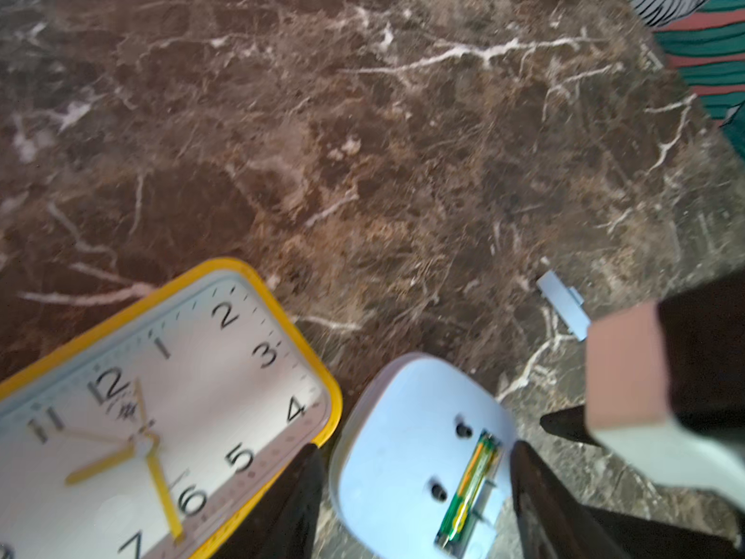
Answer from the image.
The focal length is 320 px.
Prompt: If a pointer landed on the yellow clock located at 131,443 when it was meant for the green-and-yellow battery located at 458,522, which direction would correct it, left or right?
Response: right

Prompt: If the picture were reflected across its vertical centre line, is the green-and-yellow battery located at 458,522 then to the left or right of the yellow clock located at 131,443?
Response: left

